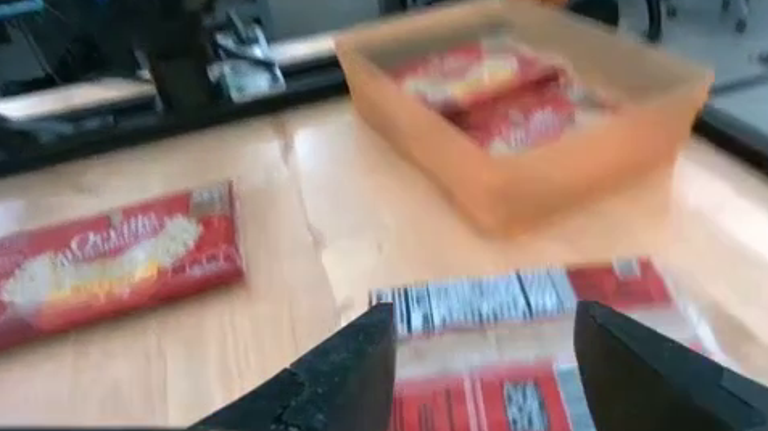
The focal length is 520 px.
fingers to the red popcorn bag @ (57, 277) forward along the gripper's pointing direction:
18.1 centimeters.
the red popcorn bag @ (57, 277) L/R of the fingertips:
Left.
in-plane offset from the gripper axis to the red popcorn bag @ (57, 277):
23.6 centimeters left; 7.7 centimeters down.
